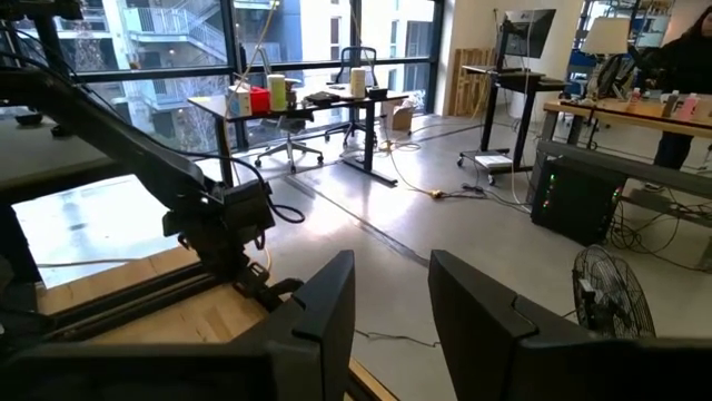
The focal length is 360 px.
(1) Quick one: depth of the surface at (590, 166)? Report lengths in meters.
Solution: 2.37m
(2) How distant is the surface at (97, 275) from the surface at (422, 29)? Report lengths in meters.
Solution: 5.27m
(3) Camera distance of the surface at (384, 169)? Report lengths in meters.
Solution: 3.60m
